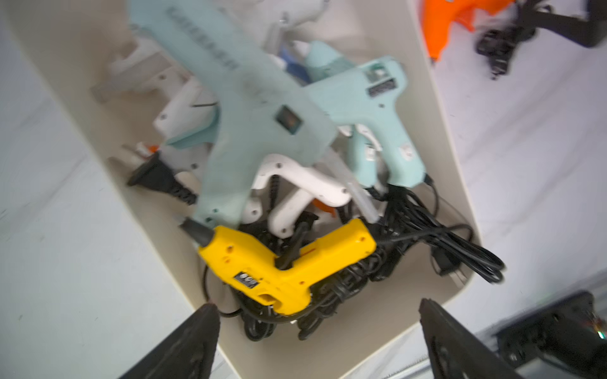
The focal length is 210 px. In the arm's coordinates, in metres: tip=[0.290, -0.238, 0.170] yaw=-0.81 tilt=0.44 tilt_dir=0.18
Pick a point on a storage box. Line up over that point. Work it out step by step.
Storage box: pixel (429, 108)
Going straight down, the gripper lands at: (286, 243)
Gap right in the picture: about 0.125 m
Gap up in the picture: about 0.106 m
Picture right, in the arm's axes = (cos(yaw), sin(yaw)) = (cos(-0.81), sin(-0.81)) = (0.689, -0.724)
Picture up, in the arm's axes = (-sin(yaw), cos(yaw)) = (0.724, 0.689)
Move = gap right * picture right + gap up * picture up = 0.125 * (0.689, -0.724) + 0.106 * (0.724, 0.689) = (0.163, -0.017) m
New position = tip + move = (0.290, -0.238) + (0.163, -0.017) = (0.453, -0.255) m
Length of the move = sqrt(0.163^2 + (-0.017)^2) = 0.164 m
Already lined up (within 0.02 m)? 0.164 >= 0.02, so no
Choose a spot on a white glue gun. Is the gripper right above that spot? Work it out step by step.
White glue gun: pixel (296, 183)
Going straight down, the gripper lands at: (286, 243)
Gap right in the picture: about 0.009 m
Gap up in the picture: about 0.046 m
Picture right, in the arm's axes = (cos(yaw), sin(yaw)) = (cos(-0.81), sin(-0.81)) = (0.689, -0.724)
Picture up, in the arm's axes = (-sin(yaw), cos(yaw)) = (0.724, 0.689)
Move = gap right * picture right + gap up * picture up = 0.009 * (0.689, -0.724) + 0.046 * (0.724, 0.689) = (0.040, 0.025) m
New position = tip + move = (0.290, -0.238) + (0.040, 0.025) = (0.330, -0.213) m
Length of the move = sqrt(0.040^2 + 0.025^2) = 0.047 m
Lined up (within 0.02 m)? 0.047 >= 0.02, so no
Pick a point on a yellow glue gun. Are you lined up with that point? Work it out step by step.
Yellow glue gun: pixel (290, 262)
Going straight down, the gripper lands at: (286, 243)
Gap right in the picture: about 0.002 m
Gap up in the picture: about -0.013 m
Picture right, in the arm's axes = (cos(yaw), sin(yaw)) = (cos(-0.81), sin(-0.81)) = (0.689, -0.724)
Picture up, in the arm's axes = (-sin(yaw), cos(yaw)) = (0.724, 0.689)
Move = gap right * picture right + gap up * picture up = 0.002 * (0.689, -0.724) + (-0.013) * (0.724, 0.689) = (-0.008, -0.010) m
New position = tip + move = (0.290, -0.238) + (-0.008, -0.010) = (0.282, -0.248) m
Length of the move = sqrt((-0.008)^2 + (-0.010)^2) = 0.013 m
Lined up (within 0.02 m)? 0.013 < 0.02, so yes
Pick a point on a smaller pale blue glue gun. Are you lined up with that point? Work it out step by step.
Smaller pale blue glue gun: pixel (370, 108)
Going straight down, the gripper lands at: (286, 243)
Gap right in the picture: about 0.070 m
Gap up in the picture: about 0.104 m
Picture right, in the arm's axes = (cos(yaw), sin(yaw)) = (cos(-0.81), sin(-0.81)) = (0.689, -0.724)
Picture up, in the arm's axes = (-sin(yaw), cos(yaw)) = (0.724, 0.689)
Move = gap right * picture right + gap up * picture up = 0.070 * (0.689, -0.724) + 0.104 * (0.724, 0.689) = (0.124, 0.021) m
New position = tip + move = (0.290, -0.238) + (0.124, 0.021) = (0.414, -0.217) m
Length of the move = sqrt(0.124^2 + 0.021^2) = 0.126 m
Lined up (within 0.02 m)? 0.126 >= 0.02, so no
